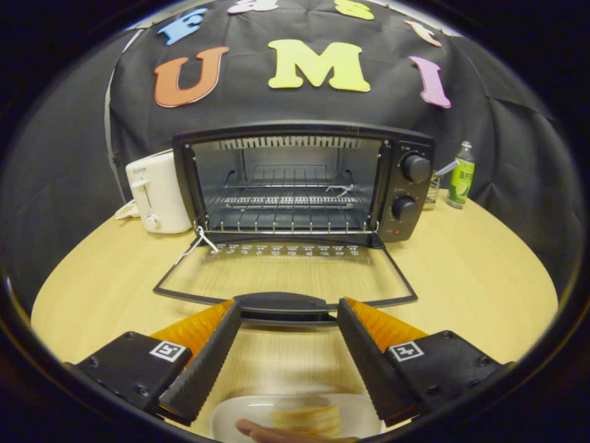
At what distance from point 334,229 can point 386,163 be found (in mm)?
123

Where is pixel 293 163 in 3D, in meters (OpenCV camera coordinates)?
(-0.003, -0.146, 0.429)

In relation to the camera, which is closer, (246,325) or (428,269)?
(246,325)

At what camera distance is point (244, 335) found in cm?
16.0

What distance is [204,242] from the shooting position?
0.884 feet

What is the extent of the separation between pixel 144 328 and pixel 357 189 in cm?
38.2

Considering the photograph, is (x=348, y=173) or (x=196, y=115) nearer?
(x=348, y=173)

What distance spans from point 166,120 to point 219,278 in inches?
27.14

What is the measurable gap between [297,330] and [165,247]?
0.26 meters

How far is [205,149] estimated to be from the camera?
0.22 meters

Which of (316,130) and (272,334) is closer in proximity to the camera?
(272,334)

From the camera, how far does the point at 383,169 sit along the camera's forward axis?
0.22 m

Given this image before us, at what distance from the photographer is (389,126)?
0.56m

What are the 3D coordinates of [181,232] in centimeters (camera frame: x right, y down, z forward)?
(-19.9, 2.0, 31.4)

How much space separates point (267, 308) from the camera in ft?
0.48

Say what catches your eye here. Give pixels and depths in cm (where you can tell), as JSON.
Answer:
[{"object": "oven door", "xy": [286, 277], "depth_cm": 23.4}, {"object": "green bottle", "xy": [461, 175]}, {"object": "food", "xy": [308, 418]}, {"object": "white toaster", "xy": [158, 191], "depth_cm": 26.7}, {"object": "table", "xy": [477, 277]}, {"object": "plate", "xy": [237, 415]}]

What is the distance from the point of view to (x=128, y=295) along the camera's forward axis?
184mm

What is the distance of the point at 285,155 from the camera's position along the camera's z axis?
1.384 ft
